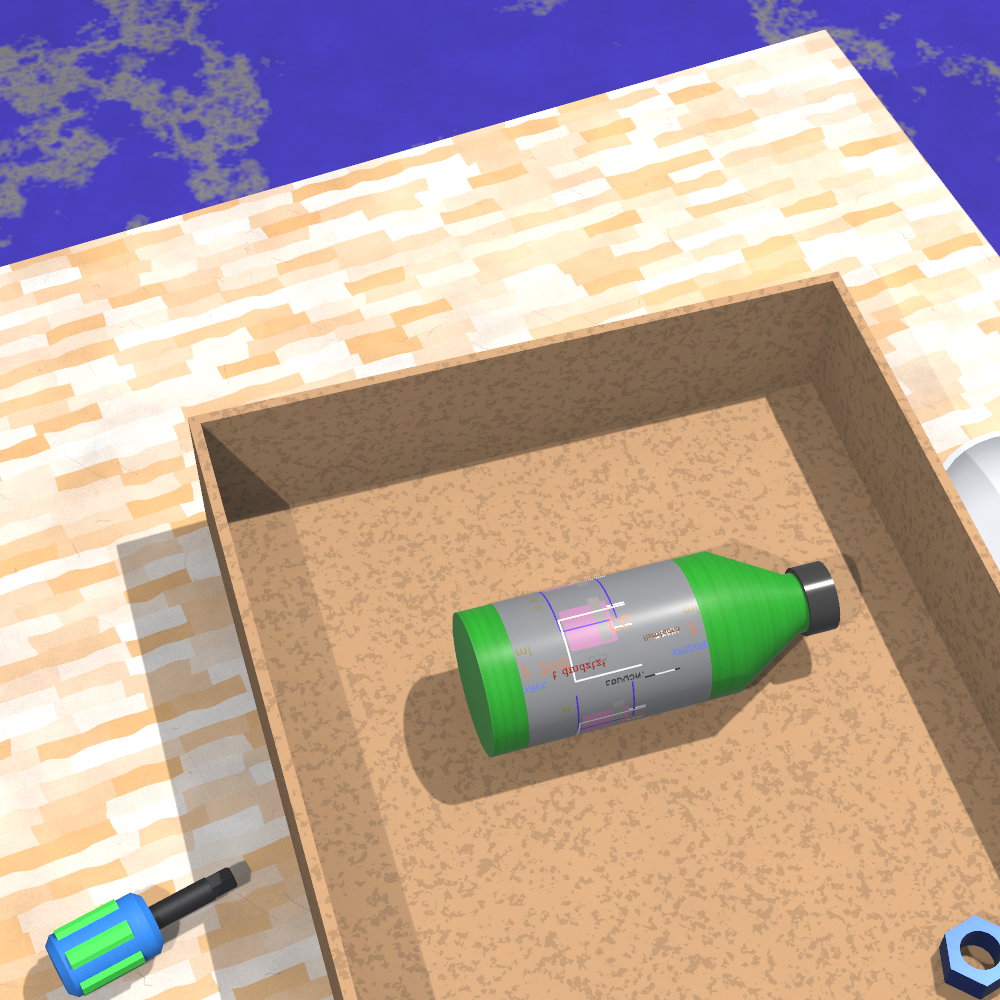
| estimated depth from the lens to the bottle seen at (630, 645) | 32 in. |
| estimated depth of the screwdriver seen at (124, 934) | 31 in. |
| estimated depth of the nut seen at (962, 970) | 31 in. |
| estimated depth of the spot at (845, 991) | 31 in. |
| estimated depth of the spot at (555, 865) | 33 in. |
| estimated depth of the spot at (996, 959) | 32 in. |
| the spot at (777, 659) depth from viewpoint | 35 in. |
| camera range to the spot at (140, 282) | 40 in. |
